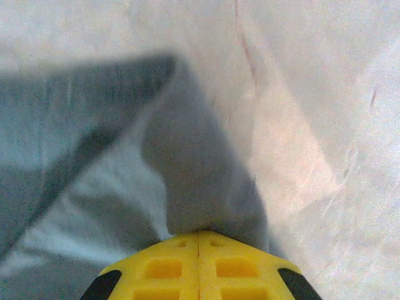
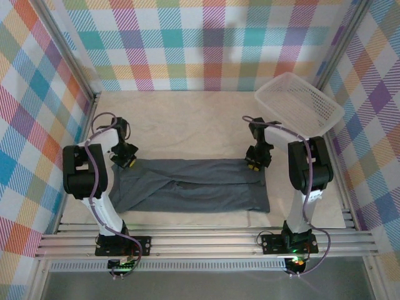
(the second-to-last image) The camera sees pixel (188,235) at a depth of 8.4 centimeters.
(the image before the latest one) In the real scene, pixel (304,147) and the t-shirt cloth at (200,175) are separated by 3.7 centimeters, point to point.
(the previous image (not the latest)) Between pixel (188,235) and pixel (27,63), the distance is 7.2 centimeters.
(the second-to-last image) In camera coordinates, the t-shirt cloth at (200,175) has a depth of 8.3 centimeters.
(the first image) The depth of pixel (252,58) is 7.0 centimeters.
